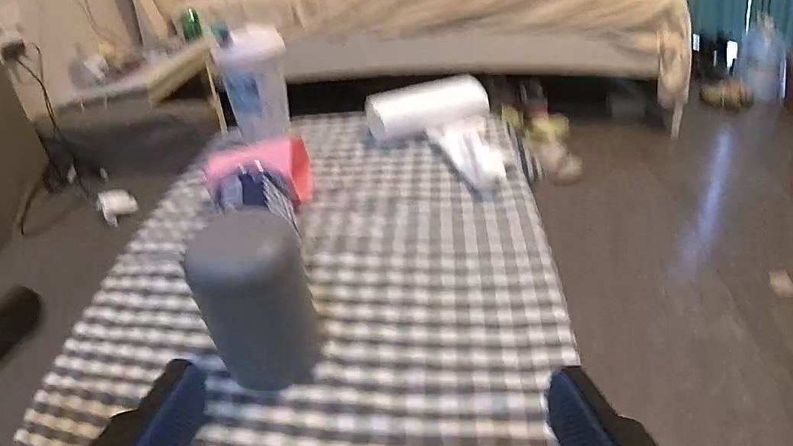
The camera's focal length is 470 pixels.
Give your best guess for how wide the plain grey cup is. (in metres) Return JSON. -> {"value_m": 0.065}
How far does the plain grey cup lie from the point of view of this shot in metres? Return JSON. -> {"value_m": 0.239}
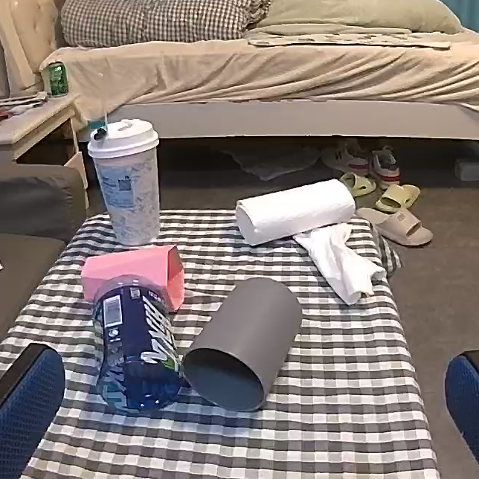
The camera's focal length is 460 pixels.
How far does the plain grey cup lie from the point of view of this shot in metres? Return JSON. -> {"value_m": 0.339}
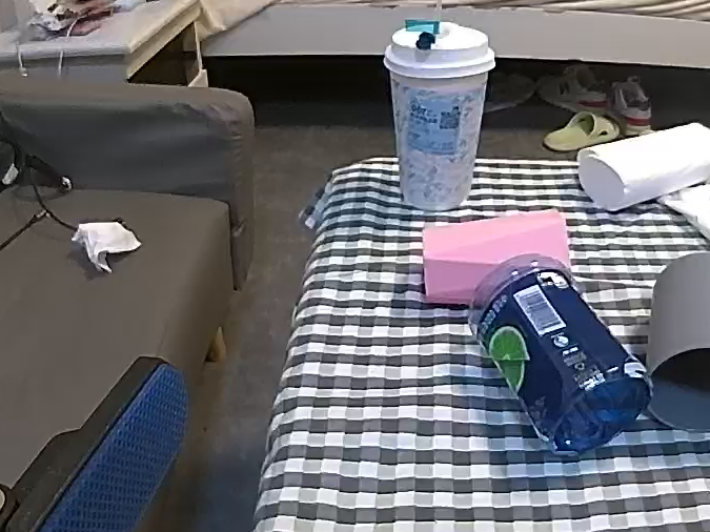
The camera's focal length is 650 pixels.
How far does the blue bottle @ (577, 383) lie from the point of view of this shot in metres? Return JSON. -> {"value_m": 0.312}
